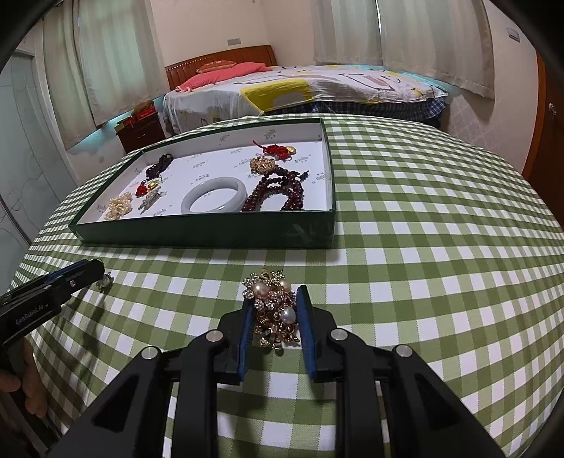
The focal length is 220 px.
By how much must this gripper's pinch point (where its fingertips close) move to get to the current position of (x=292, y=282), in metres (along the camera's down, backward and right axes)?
(-0.010, -0.010, 0.010)

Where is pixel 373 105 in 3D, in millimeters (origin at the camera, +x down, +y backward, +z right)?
(-546, -672, 391)

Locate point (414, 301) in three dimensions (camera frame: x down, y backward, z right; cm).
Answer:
(3.8, -11.4, 8.9)

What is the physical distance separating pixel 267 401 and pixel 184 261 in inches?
4.85

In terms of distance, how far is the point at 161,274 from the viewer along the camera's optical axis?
0.160 metres

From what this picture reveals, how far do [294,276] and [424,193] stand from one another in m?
0.167

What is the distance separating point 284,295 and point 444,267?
0.122 m

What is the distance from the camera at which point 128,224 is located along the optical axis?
0.166 meters

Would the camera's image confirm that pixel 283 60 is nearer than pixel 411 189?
No

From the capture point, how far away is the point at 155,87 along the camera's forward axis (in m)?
1.587

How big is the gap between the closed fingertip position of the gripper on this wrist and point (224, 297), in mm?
37

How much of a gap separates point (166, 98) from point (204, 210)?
7.306 ft

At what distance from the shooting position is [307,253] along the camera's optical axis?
15.4cm

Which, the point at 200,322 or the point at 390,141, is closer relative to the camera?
the point at 200,322

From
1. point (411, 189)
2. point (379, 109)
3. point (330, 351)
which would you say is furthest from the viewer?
point (379, 109)

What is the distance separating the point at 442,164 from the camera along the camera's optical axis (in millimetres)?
223

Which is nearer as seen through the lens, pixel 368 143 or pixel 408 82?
pixel 368 143

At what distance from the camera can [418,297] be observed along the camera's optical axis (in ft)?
0.376

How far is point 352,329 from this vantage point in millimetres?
111

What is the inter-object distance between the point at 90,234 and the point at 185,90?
2.033 m

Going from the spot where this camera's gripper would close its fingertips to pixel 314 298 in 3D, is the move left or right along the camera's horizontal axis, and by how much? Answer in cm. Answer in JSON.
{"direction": "right", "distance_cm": 2.3}

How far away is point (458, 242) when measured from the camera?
136mm

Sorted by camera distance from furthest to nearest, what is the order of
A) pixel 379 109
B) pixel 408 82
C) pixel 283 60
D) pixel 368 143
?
1. pixel 283 60
2. pixel 408 82
3. pixel 379 109
4. pixel 368 143

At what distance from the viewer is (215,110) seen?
24.83 inches

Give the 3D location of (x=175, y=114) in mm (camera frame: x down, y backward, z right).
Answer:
(-1026, -1388, -806)

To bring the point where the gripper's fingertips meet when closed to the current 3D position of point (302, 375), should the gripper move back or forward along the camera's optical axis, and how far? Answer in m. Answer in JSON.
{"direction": "back", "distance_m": 0.031}

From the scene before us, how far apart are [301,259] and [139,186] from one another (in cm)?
26.3
